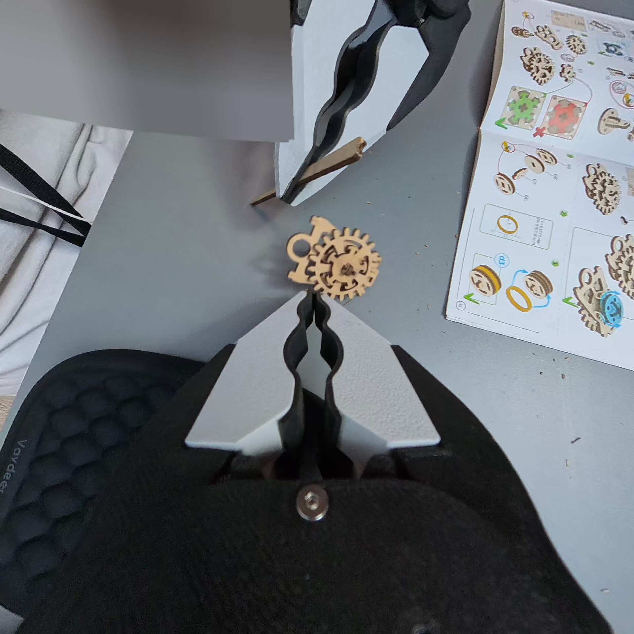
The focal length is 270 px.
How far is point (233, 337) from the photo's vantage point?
0.167 m

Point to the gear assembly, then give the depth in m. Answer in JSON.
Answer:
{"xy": [337, 262], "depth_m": 0.151}

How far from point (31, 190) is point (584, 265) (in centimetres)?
36.2

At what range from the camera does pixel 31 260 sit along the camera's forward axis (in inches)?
7.85

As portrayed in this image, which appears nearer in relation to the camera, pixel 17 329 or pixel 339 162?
pixel 339 162

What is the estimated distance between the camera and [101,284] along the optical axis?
0.172 meters

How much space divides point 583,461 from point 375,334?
6.31 inches

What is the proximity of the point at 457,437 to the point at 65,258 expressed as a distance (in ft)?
0.952

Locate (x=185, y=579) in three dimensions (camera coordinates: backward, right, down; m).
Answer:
(-0.041, -0.020, 0.041)

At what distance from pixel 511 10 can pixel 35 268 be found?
1.425 feet

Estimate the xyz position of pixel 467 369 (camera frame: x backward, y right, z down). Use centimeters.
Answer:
(-16.4, 9.3, 3.3)

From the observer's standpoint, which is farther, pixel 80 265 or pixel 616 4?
pixel 616 4

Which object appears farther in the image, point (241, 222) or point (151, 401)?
point (241, 222)

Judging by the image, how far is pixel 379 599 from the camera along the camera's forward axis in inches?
1.55

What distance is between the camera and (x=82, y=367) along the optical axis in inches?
5.62

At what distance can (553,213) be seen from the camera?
0.185 meters

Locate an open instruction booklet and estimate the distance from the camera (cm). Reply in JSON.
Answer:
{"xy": [548, 205], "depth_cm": 18.6}

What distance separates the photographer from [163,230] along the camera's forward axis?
18.1 cm

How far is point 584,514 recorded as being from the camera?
147mm
